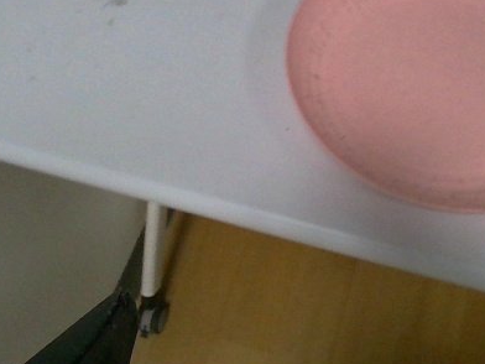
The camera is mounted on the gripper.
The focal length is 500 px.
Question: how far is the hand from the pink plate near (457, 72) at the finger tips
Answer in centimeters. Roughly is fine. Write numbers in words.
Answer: thirty centimetres

